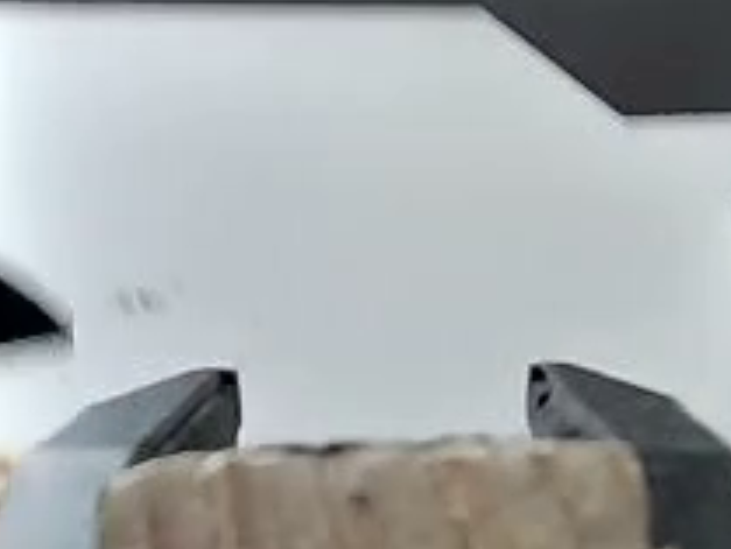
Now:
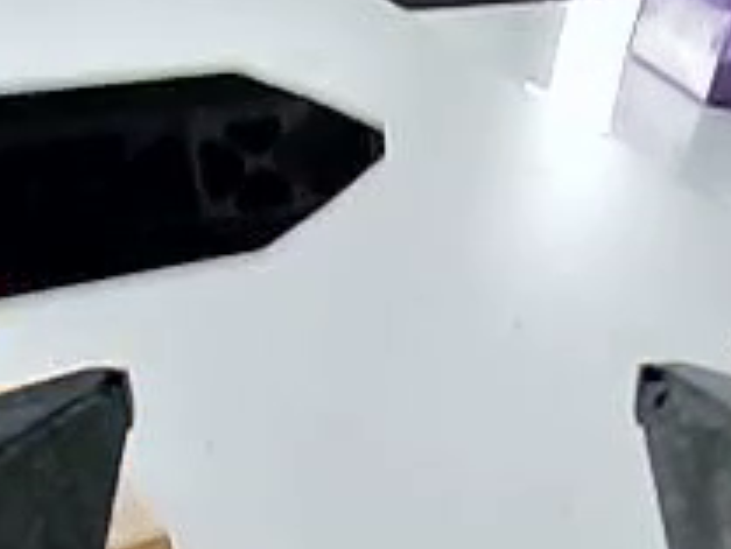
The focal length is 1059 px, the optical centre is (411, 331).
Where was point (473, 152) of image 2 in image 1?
[668, 270]
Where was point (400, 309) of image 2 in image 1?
hidden
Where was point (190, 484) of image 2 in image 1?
out of view
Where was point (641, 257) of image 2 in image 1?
out of view
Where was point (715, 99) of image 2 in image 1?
out of view
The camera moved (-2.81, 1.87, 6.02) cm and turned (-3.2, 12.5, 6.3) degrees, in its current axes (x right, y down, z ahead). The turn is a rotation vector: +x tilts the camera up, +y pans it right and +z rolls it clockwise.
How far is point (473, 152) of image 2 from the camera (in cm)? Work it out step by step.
In image 1: (668, 270)
Lens distortion: small
Corrected for the turn = (668, 270) rotated by (3.2, -12.5, -6.3) degrees = (422, 198)
Shift in x = 422 - 473 = -51 px
Pixels from centre = 422 - 411 = 11 px
Depth = (focal length * move right - pixels from centre * move ahead) / shift = (1059 * (-2.81) - 11 * 6.02) / (-51) = (-2975.79 - 66.22) / (-51) = -3042.01 / (-51) = 59.6 cm
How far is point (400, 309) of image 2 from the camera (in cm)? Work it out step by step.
In image 1: hidden, so can't triangulate
Depth ~ 44.9 cm
